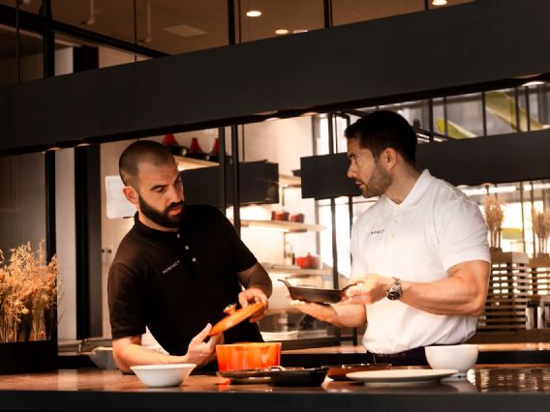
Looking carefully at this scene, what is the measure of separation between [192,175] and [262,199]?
18.8 inches

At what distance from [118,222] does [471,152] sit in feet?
11.3

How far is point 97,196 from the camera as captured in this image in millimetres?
7423

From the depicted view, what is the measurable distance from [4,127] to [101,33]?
4.26m

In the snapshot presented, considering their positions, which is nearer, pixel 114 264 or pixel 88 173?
pixel 114 264

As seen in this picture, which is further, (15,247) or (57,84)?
(15,247)

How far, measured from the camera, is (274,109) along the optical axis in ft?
8.52

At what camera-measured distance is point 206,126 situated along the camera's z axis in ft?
9.22

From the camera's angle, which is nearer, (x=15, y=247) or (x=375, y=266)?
(x=375, y=266)

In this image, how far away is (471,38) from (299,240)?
773cm

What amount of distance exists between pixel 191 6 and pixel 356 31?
4.42 meters

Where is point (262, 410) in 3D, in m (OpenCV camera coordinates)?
(-0.03, 0.45, 2.13)

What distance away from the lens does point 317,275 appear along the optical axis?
9.20 m

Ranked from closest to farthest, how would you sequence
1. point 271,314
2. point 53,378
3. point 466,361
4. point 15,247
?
point 466,361 → point 53,378 → point 15,247 → point 271,314

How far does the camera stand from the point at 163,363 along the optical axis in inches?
113

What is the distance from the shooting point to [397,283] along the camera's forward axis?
2.79 metres

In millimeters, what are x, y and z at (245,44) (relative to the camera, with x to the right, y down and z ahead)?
(-80, -441, 2637)

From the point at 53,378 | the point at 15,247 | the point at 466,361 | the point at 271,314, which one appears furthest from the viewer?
the point at 271,314

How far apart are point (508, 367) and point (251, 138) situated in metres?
6.63

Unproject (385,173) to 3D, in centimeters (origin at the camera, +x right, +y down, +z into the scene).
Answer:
(38, -11, 329)

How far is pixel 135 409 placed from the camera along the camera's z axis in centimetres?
226

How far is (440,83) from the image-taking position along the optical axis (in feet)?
7.76

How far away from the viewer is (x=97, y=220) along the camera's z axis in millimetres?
7419
